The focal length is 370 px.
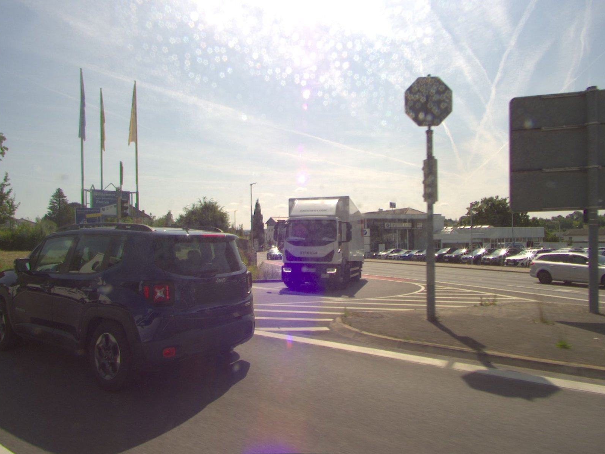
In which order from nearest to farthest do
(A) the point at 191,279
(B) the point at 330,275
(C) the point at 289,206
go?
(A) the point at 191,279, (B) the point at 330,275, (C) the point at 289,206

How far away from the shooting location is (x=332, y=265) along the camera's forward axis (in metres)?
13.2

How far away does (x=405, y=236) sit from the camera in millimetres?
70661

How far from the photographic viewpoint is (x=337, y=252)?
13.2 metres

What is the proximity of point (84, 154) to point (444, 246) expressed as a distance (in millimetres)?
70092

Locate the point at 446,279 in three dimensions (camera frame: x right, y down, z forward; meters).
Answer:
(8.04, 2.85, 21.00)

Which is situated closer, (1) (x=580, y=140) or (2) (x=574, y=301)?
(1) (x=580, y=140)

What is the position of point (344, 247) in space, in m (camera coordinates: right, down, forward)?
(1.66, 0.82, 14.88)

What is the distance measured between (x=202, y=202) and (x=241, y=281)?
3754 centimetres

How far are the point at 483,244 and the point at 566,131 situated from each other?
71.1m

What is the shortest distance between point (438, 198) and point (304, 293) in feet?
21.1

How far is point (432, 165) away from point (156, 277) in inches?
220

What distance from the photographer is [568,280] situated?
57.2ft

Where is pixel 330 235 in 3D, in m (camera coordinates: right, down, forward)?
(1.04, 0.33, 14.15)

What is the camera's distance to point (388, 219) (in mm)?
62864

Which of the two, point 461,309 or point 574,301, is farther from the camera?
point 574,301

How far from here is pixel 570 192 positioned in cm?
936

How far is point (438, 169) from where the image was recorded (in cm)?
732

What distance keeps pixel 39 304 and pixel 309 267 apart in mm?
9795

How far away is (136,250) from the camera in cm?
367

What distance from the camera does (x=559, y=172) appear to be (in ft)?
30.7

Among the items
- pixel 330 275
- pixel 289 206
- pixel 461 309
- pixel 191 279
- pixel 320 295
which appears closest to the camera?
pixel 191 279

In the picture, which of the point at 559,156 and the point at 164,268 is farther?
the point at 559,156
